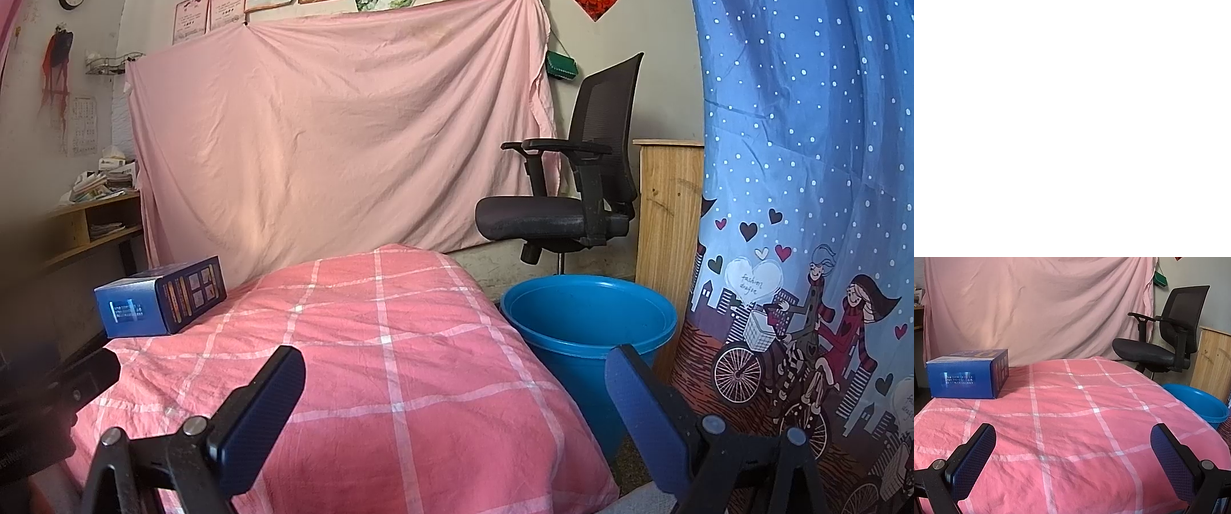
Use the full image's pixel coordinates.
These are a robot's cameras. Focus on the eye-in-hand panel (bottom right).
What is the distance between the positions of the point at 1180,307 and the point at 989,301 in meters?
1.355

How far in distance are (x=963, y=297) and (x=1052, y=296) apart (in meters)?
0.674

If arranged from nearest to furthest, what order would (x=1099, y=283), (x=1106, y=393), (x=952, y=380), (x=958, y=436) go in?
(x=958, y=436) → (x=952, y=380) → (x=1106, y=393) → (x=1099, y=283)

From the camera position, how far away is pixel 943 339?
1.095 meters

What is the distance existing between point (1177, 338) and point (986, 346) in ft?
4.129

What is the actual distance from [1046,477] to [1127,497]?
99 mm

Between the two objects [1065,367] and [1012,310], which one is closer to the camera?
[1065,367]

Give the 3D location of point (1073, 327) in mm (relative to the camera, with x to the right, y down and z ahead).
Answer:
(3, -441, 1346)

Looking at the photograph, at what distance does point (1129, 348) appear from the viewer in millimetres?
997

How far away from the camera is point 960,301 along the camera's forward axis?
106.2cm

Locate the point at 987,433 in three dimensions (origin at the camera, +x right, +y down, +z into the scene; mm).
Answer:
(-47, 27, 92)

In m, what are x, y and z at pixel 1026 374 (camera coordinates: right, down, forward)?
(-0.119, -0.027, 0.467)

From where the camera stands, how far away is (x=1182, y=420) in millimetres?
305

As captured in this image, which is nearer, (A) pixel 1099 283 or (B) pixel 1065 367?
(B) pixel 1065 367

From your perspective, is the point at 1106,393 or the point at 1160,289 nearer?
the point at 1106,393

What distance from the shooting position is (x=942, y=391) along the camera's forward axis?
29.3 cm

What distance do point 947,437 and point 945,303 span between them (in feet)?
4.320

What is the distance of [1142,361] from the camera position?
91.4 centimetres

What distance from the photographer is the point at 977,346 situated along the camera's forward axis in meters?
1.226

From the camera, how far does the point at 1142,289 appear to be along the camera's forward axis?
1299mm

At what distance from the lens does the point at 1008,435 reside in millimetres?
239

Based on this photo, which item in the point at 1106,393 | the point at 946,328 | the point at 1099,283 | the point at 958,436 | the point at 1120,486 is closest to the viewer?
the point at 1120,486

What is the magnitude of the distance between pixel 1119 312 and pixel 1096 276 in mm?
338
